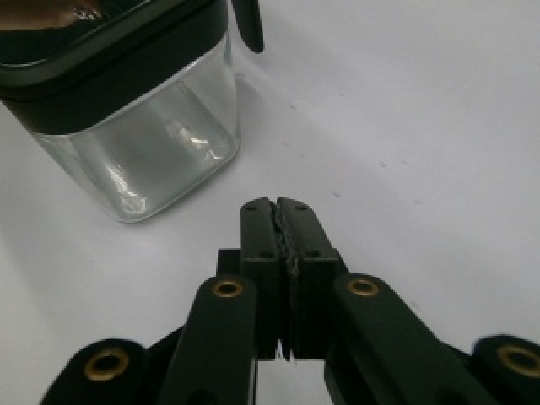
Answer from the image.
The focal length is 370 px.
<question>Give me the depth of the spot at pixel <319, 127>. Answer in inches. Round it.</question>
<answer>It's roughly 7 inches from the lens.</answer>
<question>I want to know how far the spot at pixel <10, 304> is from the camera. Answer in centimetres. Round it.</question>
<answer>The camera is 14 centimetres from the spot at pixel <10, 304>.</answer>
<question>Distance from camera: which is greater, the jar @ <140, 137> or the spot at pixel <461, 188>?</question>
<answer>It's the spot at pixel <461, 188>.</answer>
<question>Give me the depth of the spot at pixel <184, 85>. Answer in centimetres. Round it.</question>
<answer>Depth: 12 centimetres.</answer>
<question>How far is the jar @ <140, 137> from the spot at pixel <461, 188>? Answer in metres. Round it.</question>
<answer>About 0.14 metres apart.</answer>
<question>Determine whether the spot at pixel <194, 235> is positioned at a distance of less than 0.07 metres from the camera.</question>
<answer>no</answer>
